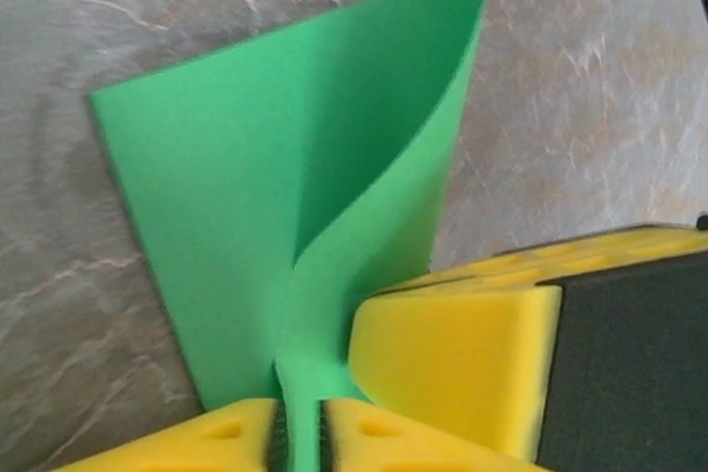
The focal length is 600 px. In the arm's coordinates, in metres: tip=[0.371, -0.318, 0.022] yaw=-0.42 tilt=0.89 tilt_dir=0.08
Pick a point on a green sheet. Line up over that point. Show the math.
Green sheet: at (279, 162)
Spot straight below the gripper: (261, 410)
Error right in the picture ≈ 0.003 m
Error up in the picture ≈ 0.041 m
Picture right, in the arm's axes = (cos(yaw), sin(yaw)) = (cos(-0.42), sin(-0.42)) = (0.913, -0.408)
Picture up, in the arm's axes = (-sin(yaw), cos(yaw)) = (0.408, 0.913)
Move = error right × picture right + error up × picture up = 0.003 × (0.913, -0.408) + 0.041 × (0.408, 0.913) = (0.019, 0.036) m
Target = tip + move = (0.371, -0.318) + (0.019, 0.036) = (0.390, -0.282) m
Distance to move = √(0.019² + 0.036²) = 0.041 m
Lined up before the move (within 0.02 m)? 0.041 ≥ 0.02, so no
